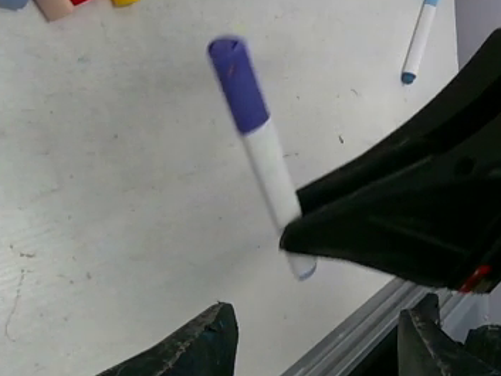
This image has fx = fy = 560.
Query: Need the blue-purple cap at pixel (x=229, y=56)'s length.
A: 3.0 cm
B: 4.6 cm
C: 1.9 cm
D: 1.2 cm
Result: A
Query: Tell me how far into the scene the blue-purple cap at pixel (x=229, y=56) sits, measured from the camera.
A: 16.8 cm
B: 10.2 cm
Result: A
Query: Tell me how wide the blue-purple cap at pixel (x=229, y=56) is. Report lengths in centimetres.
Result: 1.1 cm
